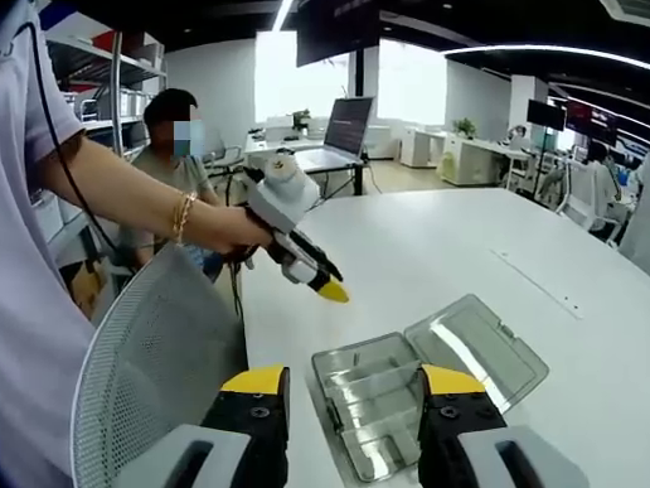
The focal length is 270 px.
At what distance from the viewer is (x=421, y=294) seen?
44.5cm

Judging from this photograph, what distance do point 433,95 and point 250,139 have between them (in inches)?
152.15

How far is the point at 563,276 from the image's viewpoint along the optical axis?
1.483 feet

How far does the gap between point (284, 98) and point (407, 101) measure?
2367 millimetres

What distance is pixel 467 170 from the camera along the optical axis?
11.829ft

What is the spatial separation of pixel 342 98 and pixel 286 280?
887 mm

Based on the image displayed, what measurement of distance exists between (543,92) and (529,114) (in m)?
2.84

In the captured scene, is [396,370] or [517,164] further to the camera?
[517,164]

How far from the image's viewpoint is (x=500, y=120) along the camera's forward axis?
488.8 centimetres

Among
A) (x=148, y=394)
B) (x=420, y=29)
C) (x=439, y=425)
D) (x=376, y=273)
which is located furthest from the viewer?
(x=420, y=29)

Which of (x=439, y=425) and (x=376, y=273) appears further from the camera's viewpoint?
(x=376, y=273)

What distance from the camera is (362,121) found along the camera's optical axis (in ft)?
2.90

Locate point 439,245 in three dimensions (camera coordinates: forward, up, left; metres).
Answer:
(0.601, -0.002, -0.275)

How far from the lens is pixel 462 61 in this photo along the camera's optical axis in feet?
13.75

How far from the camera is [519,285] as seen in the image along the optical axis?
443mm

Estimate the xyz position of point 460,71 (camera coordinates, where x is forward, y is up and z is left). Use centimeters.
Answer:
(429.8, 378.6, -284.3)

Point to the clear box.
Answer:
(374, 400)

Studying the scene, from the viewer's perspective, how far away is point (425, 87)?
4394 millimetres
